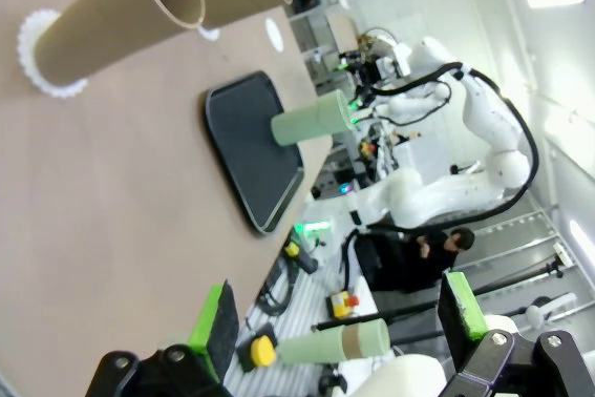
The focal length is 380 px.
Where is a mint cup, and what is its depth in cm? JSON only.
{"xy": [326, 117], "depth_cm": 76.2}
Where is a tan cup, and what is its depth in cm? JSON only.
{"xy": [147, 0], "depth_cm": 24.5}
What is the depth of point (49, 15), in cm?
31.9
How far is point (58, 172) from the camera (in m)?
0.298
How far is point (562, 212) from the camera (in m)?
3.535
